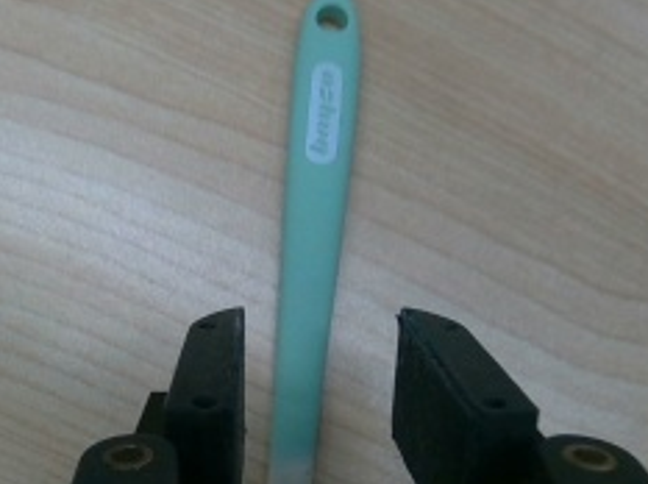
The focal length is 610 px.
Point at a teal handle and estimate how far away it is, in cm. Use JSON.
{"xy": [315, 221], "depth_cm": 13.4}
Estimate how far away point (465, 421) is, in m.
0.074
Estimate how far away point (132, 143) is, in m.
0.140
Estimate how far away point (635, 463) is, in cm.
6.7
